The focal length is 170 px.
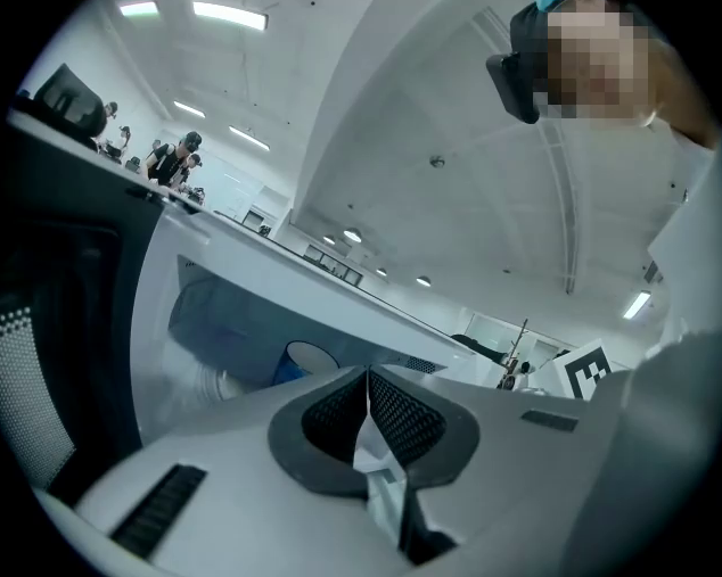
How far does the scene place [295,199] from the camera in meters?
3.538

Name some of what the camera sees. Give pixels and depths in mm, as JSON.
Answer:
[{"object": "cup", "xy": [301, 364], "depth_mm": 185}]

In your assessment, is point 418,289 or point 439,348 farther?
point 418,289

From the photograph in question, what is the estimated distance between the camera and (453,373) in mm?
201

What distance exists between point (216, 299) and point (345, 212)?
5071 millimetres

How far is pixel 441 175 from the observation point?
7.882 feet

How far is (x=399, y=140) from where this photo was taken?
2.143m

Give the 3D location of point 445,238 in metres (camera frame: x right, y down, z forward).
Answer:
(2.045, -1.206, 3.808)

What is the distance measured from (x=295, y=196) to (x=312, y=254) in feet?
10.968

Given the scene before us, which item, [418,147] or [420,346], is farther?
[418,147]

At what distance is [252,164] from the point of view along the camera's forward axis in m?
3.499

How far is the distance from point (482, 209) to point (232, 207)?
18.702ft

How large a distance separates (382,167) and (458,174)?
1.375m

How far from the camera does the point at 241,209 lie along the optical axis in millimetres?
3807

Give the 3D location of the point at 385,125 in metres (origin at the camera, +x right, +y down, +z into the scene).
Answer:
(0.363, -2.449, 1.982)

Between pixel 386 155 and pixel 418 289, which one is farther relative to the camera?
pixel 418 289

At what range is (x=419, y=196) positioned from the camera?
3.044 meters

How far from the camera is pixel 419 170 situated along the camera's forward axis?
249.4 cm
